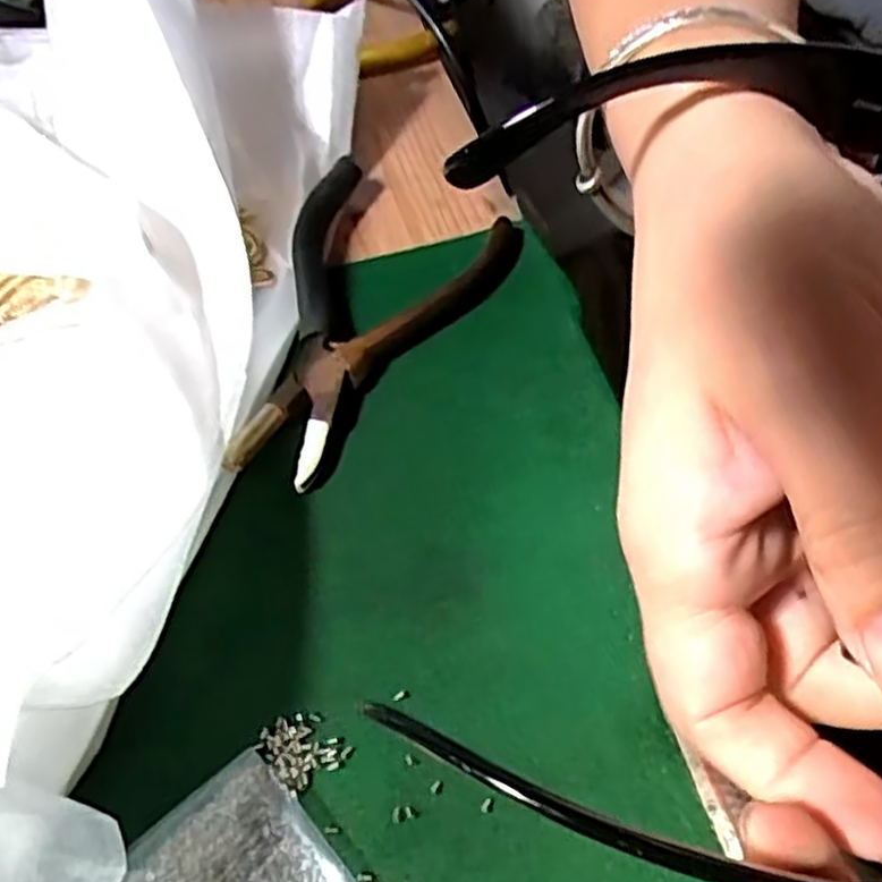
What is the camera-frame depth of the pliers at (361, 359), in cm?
30.4
